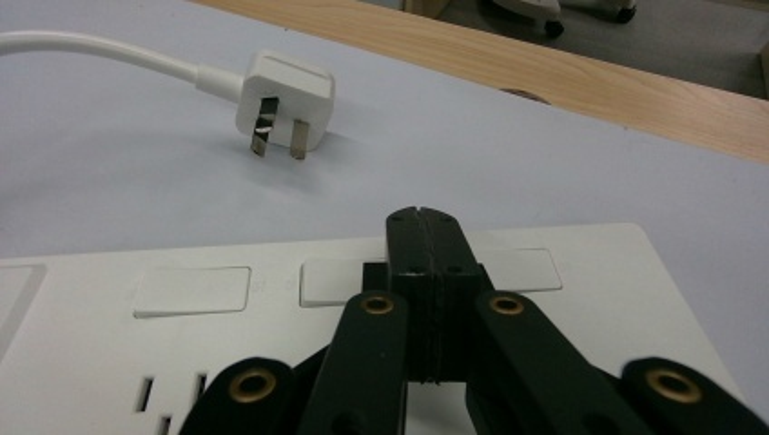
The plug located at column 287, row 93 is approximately 3.5 cm in width.
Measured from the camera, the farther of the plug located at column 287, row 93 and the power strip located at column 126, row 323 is the plug.
